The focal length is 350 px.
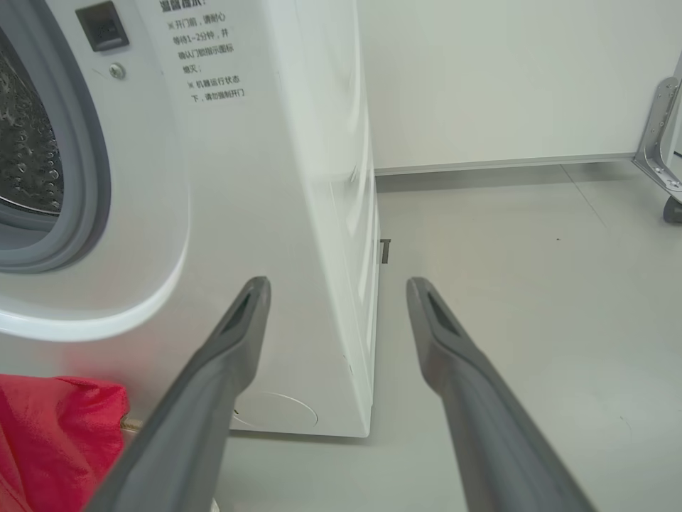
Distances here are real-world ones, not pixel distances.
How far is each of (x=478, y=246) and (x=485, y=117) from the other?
291 mm

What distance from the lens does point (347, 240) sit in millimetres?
357

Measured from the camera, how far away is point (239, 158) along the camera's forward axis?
20.6cm

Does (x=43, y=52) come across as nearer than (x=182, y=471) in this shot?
No

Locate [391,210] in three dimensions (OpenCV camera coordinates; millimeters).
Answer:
(124, -116, 918)

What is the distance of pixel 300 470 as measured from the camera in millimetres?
427

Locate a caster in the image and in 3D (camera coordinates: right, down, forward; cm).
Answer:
(677, 211), at (65.8, -8.7, 69.9)

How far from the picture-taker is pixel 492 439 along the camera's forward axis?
0.060 meters

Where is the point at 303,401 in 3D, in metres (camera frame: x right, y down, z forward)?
(-0.044, 0.164, 0.378)

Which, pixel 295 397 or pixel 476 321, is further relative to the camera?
pixel 476 321

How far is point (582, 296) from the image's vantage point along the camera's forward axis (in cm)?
59.8

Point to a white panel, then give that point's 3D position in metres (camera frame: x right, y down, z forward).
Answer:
(510, 78), at (0.346, -0.364, 0.754)

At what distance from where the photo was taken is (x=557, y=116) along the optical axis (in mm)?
787

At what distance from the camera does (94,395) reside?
1.130 feet

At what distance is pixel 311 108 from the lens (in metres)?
0.231

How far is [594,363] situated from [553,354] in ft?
0.175

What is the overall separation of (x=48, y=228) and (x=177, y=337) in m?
0.187

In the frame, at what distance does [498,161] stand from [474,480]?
2.979 ft

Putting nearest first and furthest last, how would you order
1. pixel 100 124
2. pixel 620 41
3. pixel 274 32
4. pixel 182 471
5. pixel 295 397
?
pixel 182 471
pixel 274 32
pixel 100 124
pixel 295 397
pixel 620 41
